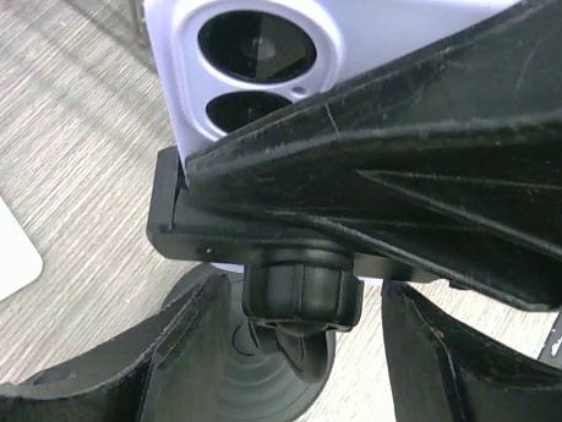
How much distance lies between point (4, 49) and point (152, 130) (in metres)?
0.11

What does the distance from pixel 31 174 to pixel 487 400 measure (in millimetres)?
320

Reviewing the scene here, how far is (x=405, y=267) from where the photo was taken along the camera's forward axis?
0.12 meters

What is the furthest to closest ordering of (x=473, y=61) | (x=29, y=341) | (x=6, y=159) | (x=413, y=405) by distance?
(x=6, y=159) > (x=29, y=341) > (x=413, y=405) > (x=473, y=61)

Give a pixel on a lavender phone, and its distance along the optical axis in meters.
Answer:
[290, 42], 0.068 meters

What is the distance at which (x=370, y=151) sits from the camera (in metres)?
0.07

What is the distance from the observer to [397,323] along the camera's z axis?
0.12 meters

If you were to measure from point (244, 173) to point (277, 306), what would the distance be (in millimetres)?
38

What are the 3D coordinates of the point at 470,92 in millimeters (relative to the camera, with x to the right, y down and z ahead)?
(22, -14, 55)

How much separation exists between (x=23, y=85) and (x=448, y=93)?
0.34 meters

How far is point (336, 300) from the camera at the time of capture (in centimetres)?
11.1

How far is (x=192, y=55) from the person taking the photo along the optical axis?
2.71 inches

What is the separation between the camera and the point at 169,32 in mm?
65

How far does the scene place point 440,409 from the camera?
0.262 feet

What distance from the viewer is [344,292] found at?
4.41 inches

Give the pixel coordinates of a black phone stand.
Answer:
(290, 299)

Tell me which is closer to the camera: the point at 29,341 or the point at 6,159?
the point at 29,341

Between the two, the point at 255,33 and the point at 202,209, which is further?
the point at 202,209

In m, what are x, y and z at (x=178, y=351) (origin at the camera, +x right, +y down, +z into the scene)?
(-0.019, 0.027, 0.091)
